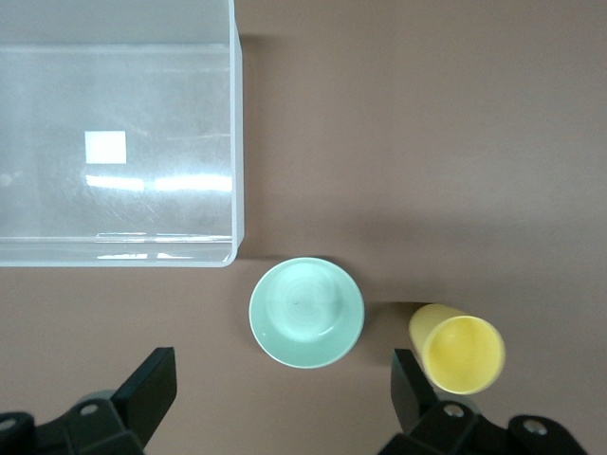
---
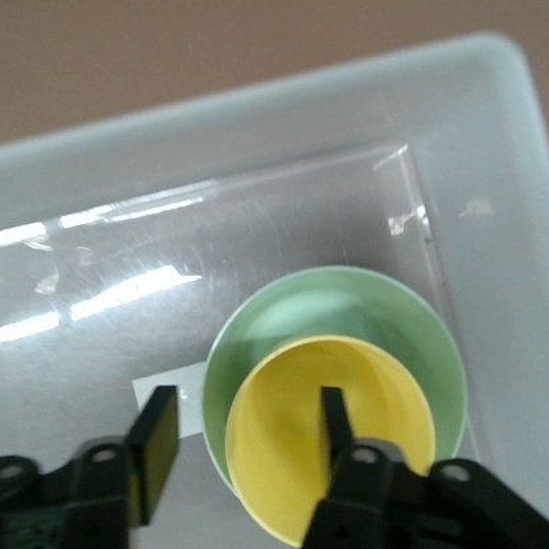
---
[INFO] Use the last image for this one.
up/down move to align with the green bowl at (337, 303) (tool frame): up: 22mm
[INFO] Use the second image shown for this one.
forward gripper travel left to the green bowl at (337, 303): 104mm
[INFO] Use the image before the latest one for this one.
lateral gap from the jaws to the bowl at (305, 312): right: 9mm
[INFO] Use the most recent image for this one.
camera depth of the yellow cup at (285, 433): 234mm
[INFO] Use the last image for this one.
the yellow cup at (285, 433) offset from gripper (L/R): right: 13mm
